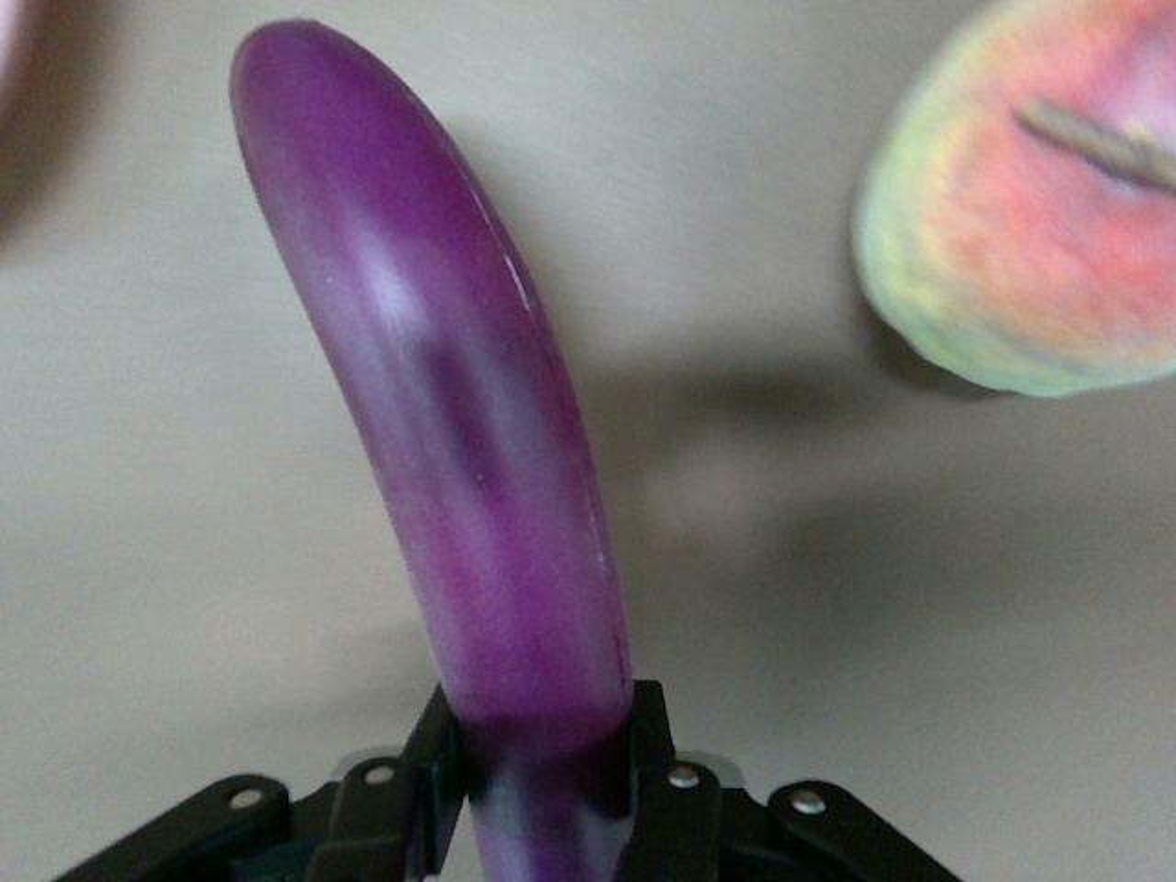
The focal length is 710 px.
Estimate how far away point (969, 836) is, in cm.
22.1
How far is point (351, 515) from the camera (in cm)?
20.3
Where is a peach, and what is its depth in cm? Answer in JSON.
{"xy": [1015, 225], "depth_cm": 13.8}
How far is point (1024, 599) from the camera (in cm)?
20.2
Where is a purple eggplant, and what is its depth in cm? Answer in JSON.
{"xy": [407, 267], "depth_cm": 10.5}
